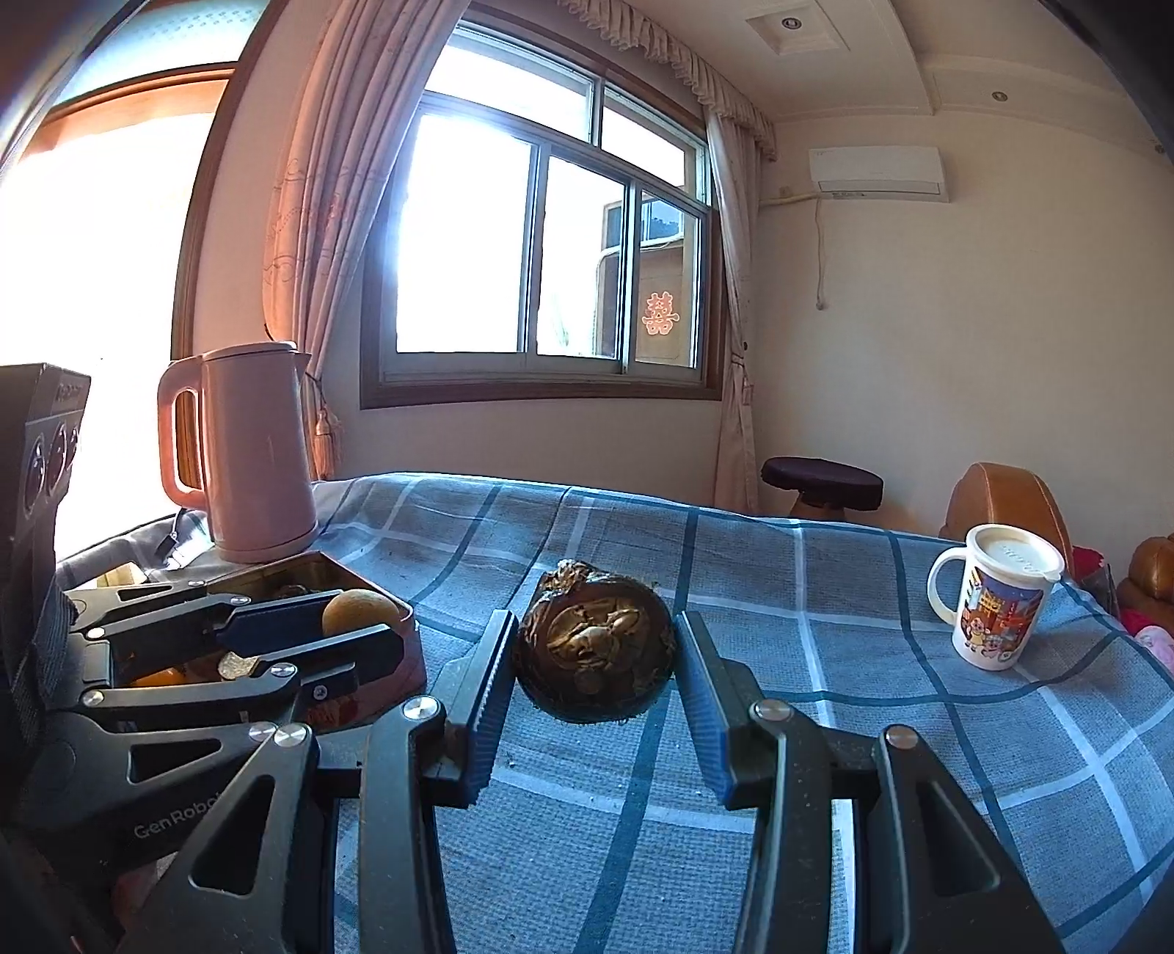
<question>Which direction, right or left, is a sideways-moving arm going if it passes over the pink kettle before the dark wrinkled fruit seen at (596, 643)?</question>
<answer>Right</answer>
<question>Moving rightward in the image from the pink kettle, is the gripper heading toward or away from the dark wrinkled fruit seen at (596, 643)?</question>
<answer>Toward</answer>
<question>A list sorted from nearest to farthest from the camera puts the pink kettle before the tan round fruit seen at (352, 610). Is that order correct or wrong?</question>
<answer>Wrong</answer>
